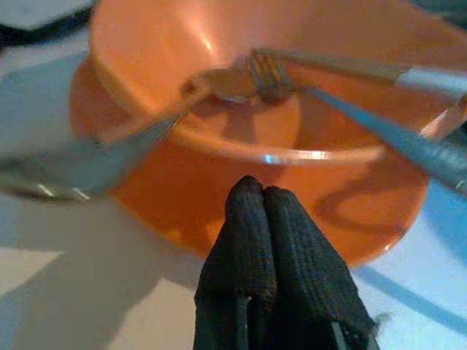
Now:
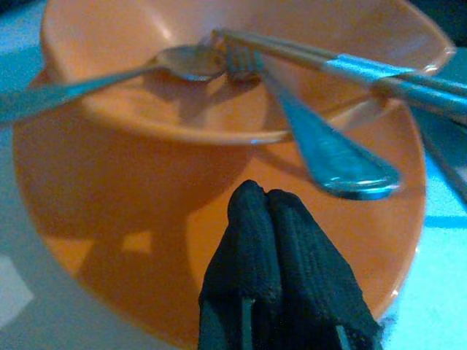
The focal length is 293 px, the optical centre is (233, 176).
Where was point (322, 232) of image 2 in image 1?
on the gripper
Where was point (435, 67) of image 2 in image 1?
out of view
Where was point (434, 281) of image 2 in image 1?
out of view
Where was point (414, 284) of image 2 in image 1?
out of view
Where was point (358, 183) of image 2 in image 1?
out of view
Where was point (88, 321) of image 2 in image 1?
out of view
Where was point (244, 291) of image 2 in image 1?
on the gripper
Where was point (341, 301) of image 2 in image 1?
on the gripper
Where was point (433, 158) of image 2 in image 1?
out of view
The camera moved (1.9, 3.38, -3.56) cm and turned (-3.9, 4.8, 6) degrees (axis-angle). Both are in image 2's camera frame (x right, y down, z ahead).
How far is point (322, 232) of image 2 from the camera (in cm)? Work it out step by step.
Match in image 1: it moves with the camera, so can't triangulate
Depth ≈ 7.3 cm
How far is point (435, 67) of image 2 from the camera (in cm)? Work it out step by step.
Match in image 1: out of view, so can't triangulate
Depth ≈ 12.0 cm
